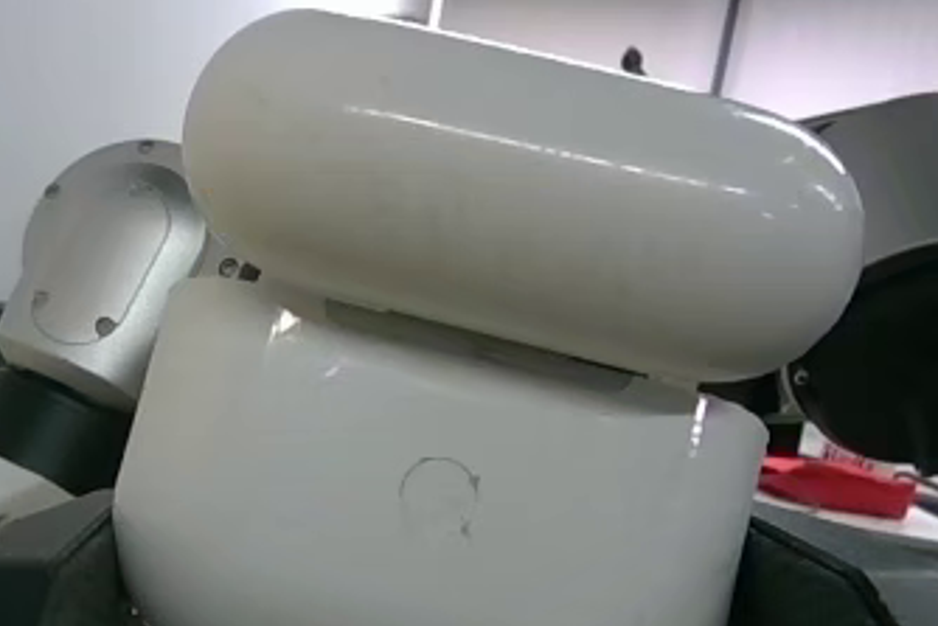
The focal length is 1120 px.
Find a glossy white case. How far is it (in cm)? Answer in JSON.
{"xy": [388, 515], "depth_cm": 8.7}
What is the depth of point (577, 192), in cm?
7.8
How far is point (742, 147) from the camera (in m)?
0.079
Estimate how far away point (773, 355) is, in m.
0.083
